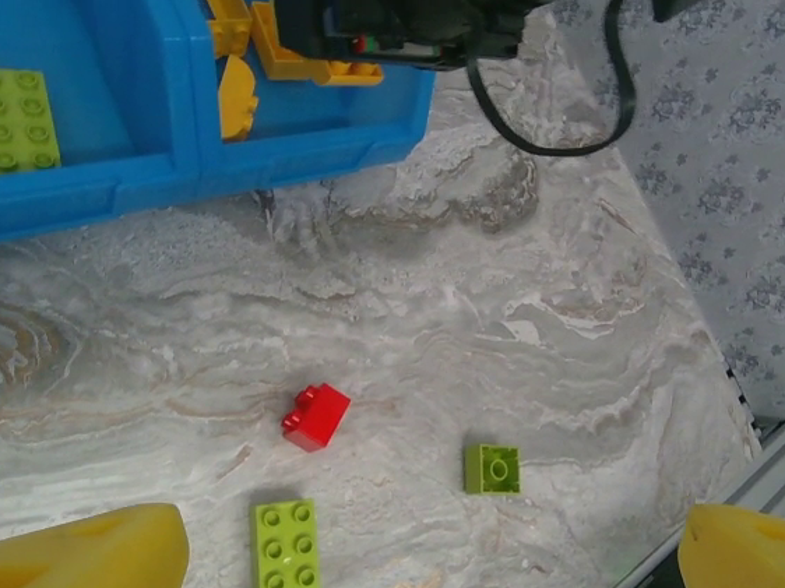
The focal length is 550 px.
Seen from the wrist camera, the long lime brick seen at (288, 566) is offset from the fingertips by seven centimetres left.
In the gripper's forward direction, the gap from the tips to the tiny lime brick seen at (492, 469) measures twenty-two centimetres.
The sideways correction needed to align the end effector with the little red brick seen at (317, 415) is six centimetres left.
Measured sideways from the fingers, the position of the tiny lime brick seen at (492, 469) is four centimetres right.
The estimated depth of the long lime brick seen at (288, 566) from the camera is twenty-eight centimetres.
